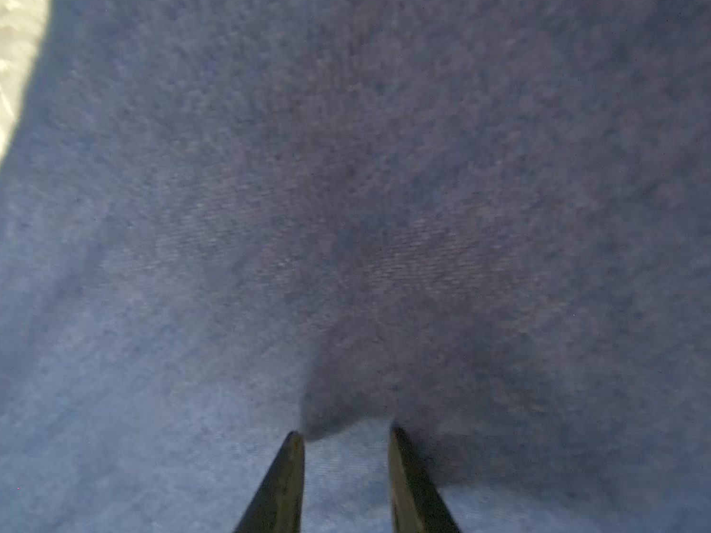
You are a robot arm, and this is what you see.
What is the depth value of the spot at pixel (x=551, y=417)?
8.7cm
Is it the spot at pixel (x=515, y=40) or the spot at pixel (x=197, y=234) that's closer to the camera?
the spot at pixel (x=515, y=40)
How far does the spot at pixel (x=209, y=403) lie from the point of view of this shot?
11.2cm
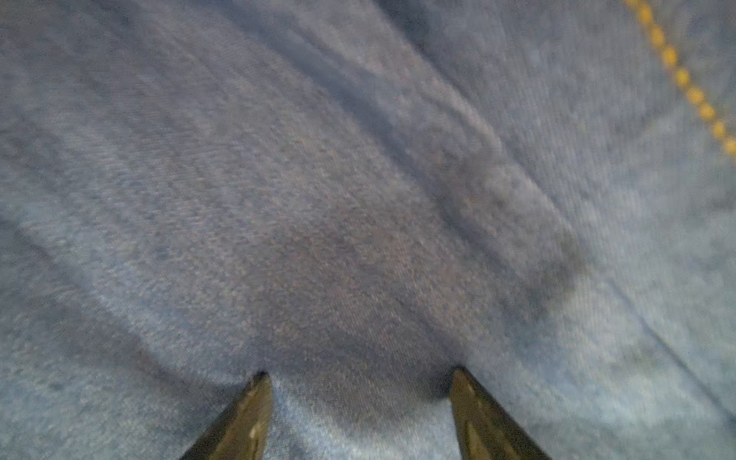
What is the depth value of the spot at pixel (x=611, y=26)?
8.9cm
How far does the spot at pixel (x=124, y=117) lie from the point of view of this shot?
8.4cm
